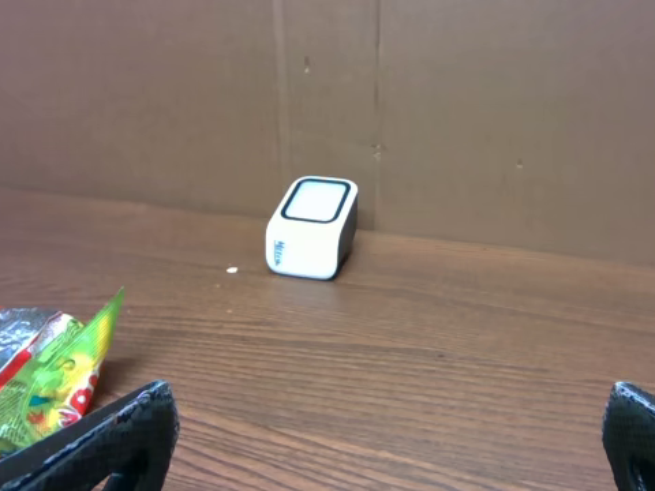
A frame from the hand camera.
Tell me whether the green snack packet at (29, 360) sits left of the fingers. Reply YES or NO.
YES
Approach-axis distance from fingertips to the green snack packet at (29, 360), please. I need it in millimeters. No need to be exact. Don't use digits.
one hundred seventy-five millimetres
